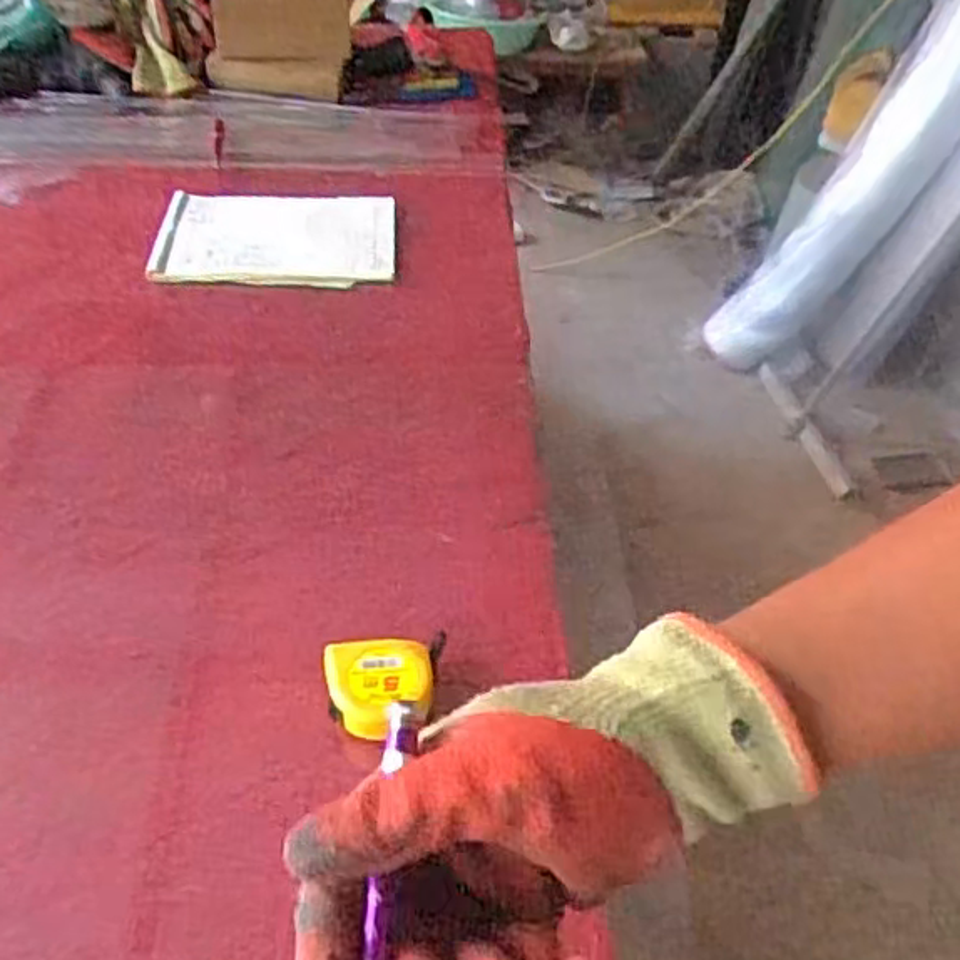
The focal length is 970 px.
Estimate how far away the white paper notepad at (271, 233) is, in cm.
113.1
